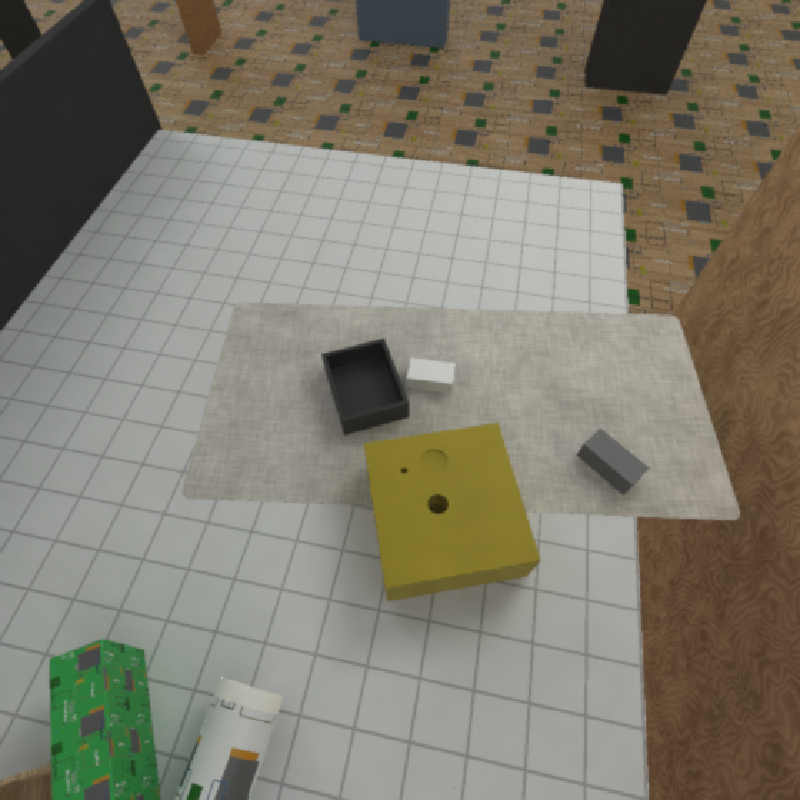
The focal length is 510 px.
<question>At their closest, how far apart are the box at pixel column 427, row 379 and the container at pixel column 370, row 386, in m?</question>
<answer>0.011</answer>
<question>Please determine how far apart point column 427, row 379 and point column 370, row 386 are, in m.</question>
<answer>0.081</answer>
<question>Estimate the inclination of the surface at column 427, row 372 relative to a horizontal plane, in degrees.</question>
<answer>1</answer>
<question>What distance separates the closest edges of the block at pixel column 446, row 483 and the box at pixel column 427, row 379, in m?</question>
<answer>0.091</answer>
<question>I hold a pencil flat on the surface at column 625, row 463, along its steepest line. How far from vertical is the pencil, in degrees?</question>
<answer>90</answer>
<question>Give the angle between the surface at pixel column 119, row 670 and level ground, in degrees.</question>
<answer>90</answer>
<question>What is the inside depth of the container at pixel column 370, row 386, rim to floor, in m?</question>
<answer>0.031</answer>
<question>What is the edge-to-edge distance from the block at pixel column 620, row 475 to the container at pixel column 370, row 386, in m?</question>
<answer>0.223</answer>
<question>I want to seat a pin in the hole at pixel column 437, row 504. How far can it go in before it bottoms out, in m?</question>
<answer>0.032</answer>
